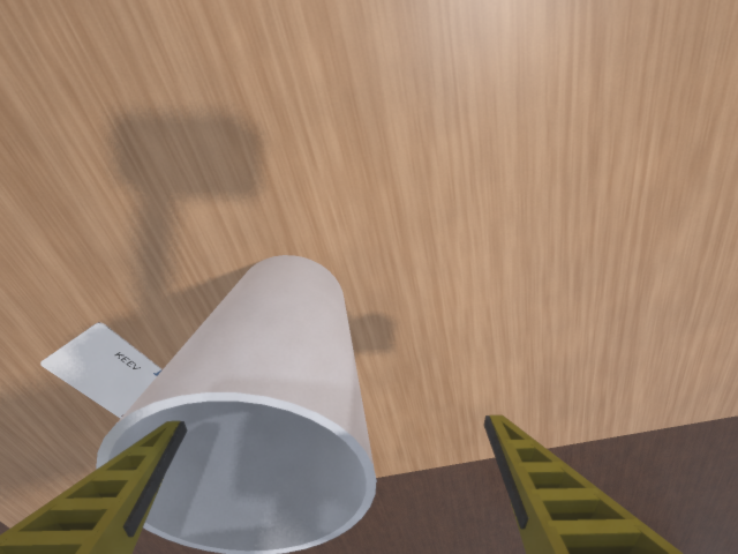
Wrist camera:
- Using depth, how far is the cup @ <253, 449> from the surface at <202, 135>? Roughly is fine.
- 14 cm
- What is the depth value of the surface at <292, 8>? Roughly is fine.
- 14 cm
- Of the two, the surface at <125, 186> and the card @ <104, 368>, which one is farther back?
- The card @ <104, 368>
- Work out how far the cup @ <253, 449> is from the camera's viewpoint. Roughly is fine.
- 16 cm
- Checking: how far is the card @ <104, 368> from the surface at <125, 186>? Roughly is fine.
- 12 cm
